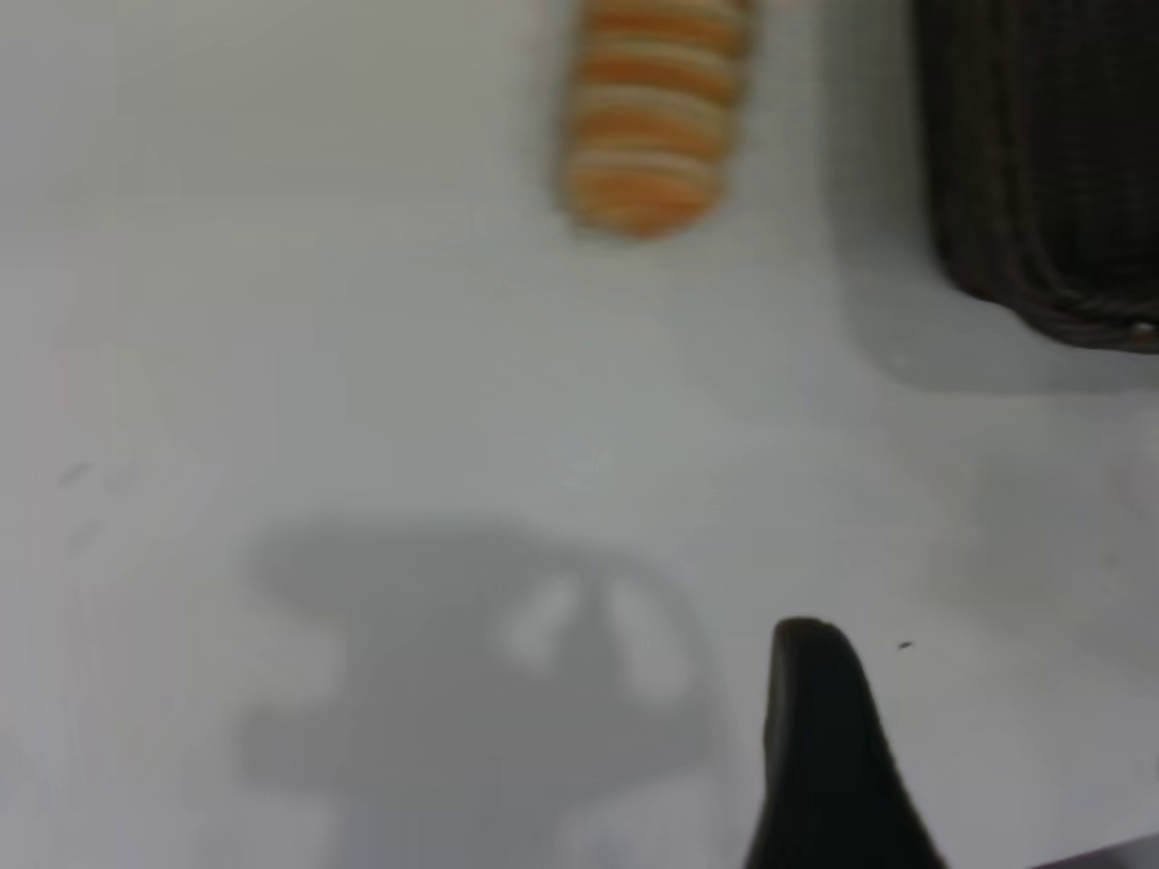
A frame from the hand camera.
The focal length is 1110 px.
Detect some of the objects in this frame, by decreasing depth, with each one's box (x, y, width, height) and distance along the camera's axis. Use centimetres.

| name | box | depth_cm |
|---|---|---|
| dark brown woven basket | [915, 0, 244, 353] | 42.2 |
| orange striped bread | [563, 0, 185, 237] | 37.9 |

